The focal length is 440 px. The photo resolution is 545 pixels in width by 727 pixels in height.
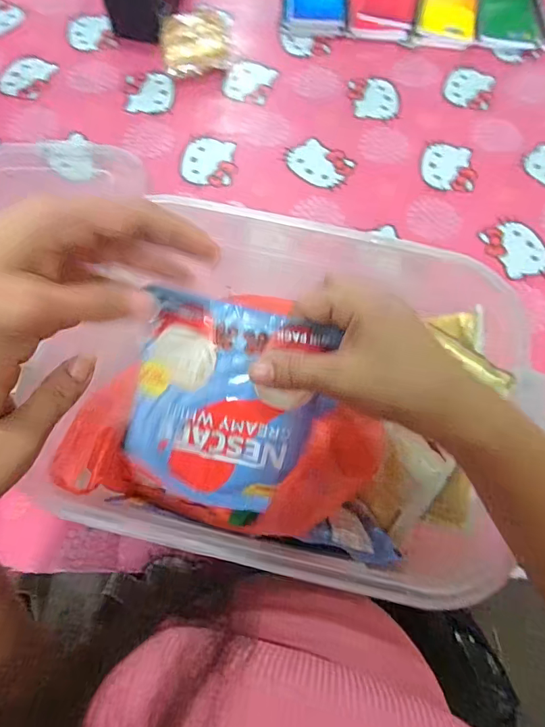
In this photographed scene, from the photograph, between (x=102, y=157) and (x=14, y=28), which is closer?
(x=102, y=157)

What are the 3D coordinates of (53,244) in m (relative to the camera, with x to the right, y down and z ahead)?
(-0.100, -0.054, 0.194)

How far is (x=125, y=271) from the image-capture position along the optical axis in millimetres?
252

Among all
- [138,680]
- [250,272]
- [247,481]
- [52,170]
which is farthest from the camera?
[52,170]

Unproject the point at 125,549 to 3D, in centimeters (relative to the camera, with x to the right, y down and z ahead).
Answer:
(-14.2, 17.9, 42.5)

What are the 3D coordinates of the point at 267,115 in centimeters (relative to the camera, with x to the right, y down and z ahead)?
(-0.8, -34.7, 59.9)

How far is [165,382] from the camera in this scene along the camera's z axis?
10.53 inches

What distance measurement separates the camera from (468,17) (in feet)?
2.109

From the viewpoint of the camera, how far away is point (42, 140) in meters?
0.568

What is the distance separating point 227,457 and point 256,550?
0.079 metres

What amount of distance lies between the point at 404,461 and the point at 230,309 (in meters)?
0.195

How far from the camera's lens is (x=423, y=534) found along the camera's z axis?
0.372m

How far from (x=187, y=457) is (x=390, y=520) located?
0.175 m

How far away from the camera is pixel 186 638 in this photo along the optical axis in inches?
7.74

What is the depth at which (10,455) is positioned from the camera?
0.223 meters

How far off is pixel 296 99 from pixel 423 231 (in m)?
0.271

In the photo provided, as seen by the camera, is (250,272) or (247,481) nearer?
(247,481)

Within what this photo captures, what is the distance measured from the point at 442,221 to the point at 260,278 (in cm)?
26.1

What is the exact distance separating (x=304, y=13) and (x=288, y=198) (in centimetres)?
32.4

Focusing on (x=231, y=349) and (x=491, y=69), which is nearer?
(x=231, y=349)

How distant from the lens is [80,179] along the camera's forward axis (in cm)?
55.2

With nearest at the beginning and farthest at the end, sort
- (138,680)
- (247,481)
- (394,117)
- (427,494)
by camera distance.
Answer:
(138,680) < (247,481) < (427,494) < (394,117)

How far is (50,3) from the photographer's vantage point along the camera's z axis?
2.156ft
